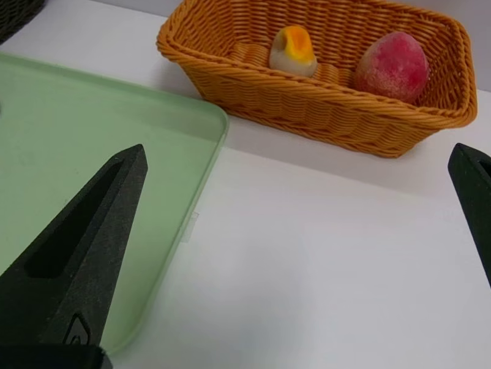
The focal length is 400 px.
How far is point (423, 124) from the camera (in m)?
0.334
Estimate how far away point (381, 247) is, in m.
0.342
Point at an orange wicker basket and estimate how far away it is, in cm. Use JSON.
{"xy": [247, 2], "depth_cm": 48.1}
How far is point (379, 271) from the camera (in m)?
0.327
